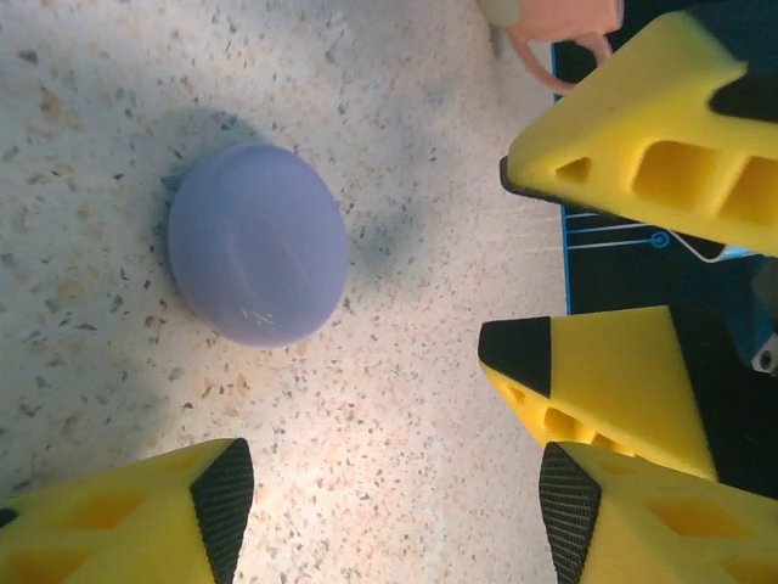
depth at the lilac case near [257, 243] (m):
0.103
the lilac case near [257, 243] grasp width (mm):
46
